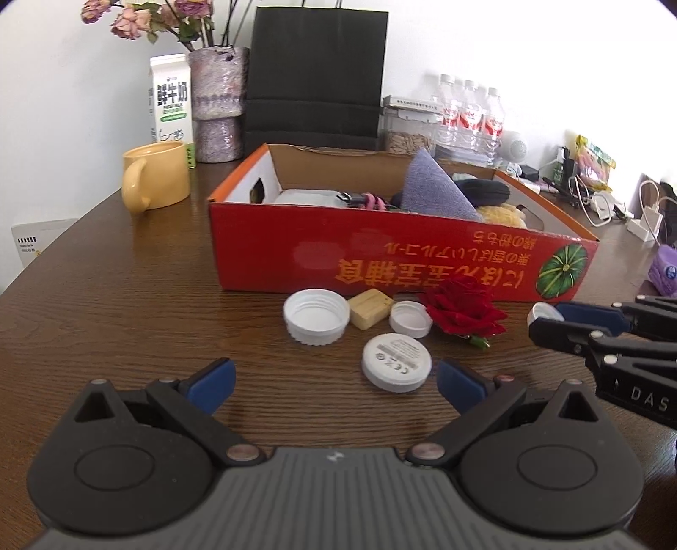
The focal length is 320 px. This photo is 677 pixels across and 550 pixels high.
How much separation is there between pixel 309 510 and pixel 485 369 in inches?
6.83

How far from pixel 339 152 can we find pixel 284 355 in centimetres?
28.9

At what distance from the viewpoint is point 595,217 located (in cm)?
57.5

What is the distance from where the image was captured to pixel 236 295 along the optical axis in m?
0.23

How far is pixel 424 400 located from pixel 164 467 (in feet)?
0.47

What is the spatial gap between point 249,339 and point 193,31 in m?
0.58

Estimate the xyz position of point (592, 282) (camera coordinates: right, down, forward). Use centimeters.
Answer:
(31.4, 0.0, 29.5)

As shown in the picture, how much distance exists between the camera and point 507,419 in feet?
0.24

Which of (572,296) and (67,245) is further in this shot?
(67,245)

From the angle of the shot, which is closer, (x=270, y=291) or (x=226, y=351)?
(x=226, y=351)

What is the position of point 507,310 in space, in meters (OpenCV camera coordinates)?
(0.142, 0.024, 0.235)

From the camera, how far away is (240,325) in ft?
0.67

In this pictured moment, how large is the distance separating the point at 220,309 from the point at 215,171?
1.294ft

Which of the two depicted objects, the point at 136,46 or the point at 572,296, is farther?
the point at 136,46

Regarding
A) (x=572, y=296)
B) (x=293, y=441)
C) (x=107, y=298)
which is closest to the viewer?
(x=293, y=441)

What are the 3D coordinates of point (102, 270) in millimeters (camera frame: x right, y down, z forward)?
(-221, -11, 239)

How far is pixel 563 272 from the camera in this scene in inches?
8.92

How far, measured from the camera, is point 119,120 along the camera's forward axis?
1.862 feet

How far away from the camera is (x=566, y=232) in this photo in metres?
0.26

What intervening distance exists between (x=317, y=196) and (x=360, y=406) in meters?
0.17

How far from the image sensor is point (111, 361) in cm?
16.0

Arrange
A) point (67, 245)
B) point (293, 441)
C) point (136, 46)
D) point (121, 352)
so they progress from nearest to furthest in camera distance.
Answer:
1. point (293, 441)
2. point (121, 352)
3. point (67, 245)
4. point (136, 46)

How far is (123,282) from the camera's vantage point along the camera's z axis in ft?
0.75
